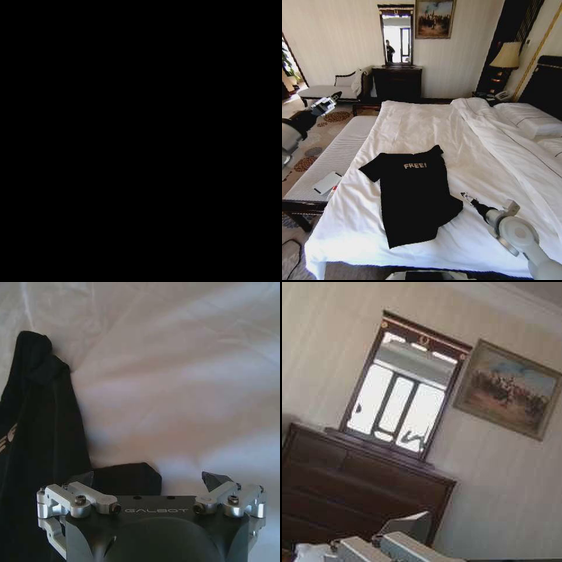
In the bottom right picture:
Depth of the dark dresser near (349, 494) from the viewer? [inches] About 123.3in from the camera.
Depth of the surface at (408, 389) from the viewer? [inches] About 140.6in from the camera.
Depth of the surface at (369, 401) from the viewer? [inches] About 140.3in from the camera.
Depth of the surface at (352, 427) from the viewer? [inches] About 140.2in from the camera.
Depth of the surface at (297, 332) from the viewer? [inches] About 141.3in from the camera.
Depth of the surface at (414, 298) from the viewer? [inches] About 142.2in from the camera.
